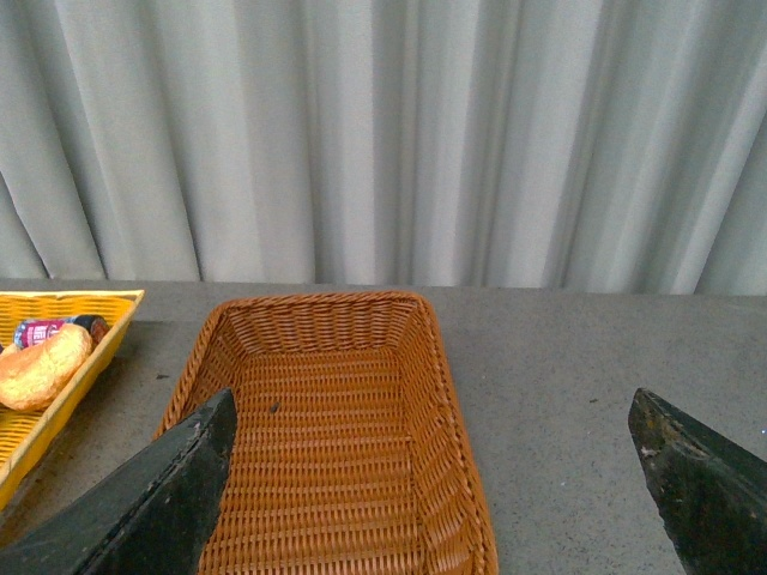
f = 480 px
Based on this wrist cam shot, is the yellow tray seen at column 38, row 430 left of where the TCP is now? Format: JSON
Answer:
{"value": true}
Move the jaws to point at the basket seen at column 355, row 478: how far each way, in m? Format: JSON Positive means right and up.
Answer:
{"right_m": -0.033, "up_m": -0.262}
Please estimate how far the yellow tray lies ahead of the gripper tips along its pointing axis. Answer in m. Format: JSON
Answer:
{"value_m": 0.203}
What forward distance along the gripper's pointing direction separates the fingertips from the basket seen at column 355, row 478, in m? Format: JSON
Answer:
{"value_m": 0.190}
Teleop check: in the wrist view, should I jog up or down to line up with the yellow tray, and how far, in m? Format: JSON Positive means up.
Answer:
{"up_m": -0.222}
